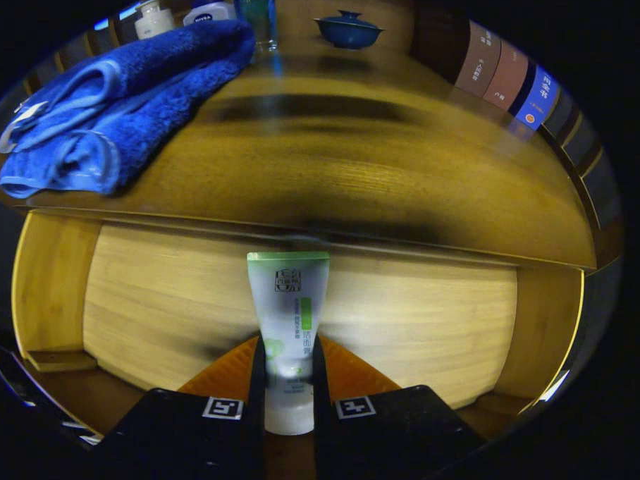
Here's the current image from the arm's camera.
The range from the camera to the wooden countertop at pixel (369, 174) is 78 millimetres.
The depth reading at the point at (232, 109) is 91 millimetres.
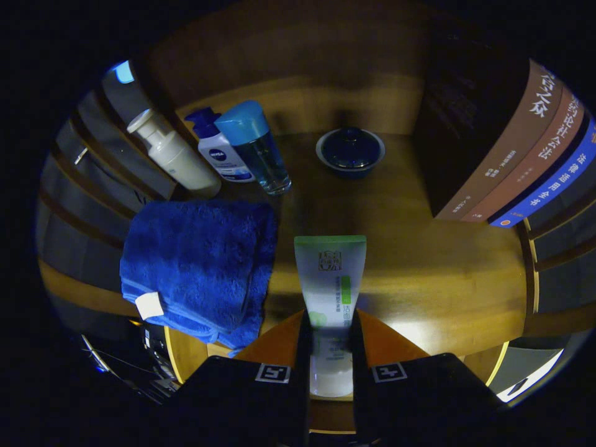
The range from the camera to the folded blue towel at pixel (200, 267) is 167 millimetres.
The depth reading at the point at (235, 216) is 183 millimetres.
